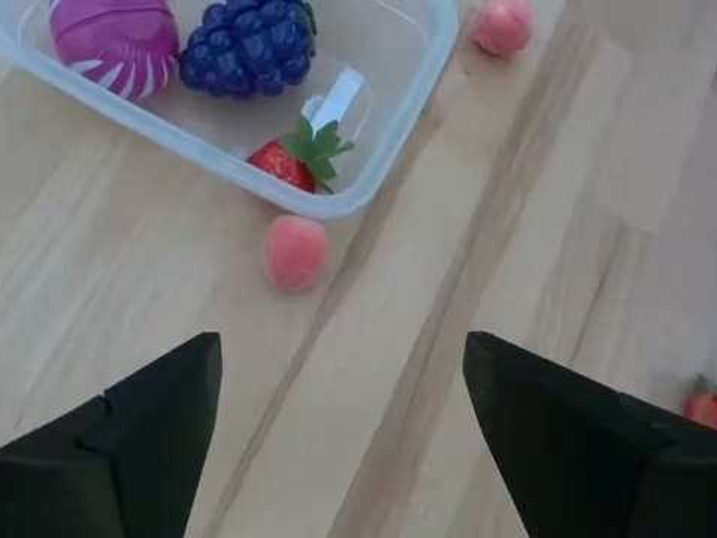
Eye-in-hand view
distance, fingertips to the pink ball: 9.6 centimeters.
required lateral move for the strawberry: Left.
TCP vertical move in camera frame for the strawberry: Up.
fingers to the strawberry forward along the gripper's pointing direction: 11.3 centimeters.
